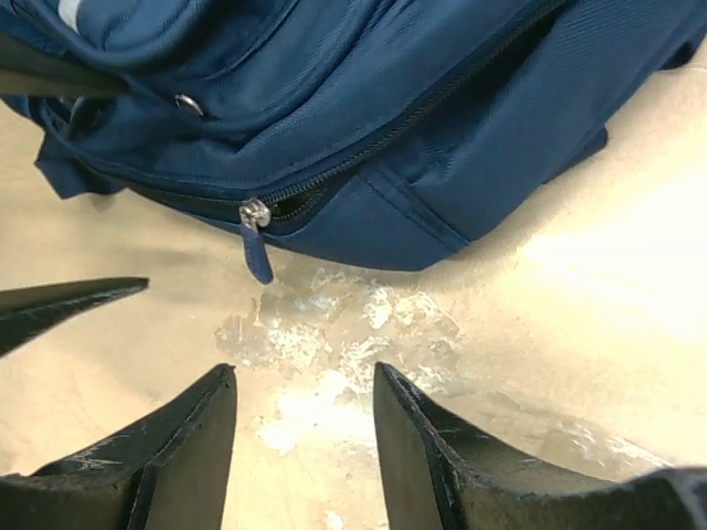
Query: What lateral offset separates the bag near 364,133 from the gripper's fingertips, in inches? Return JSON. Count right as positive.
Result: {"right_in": 0.8}
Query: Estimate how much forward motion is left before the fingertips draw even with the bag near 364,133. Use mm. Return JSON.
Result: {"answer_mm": 51}
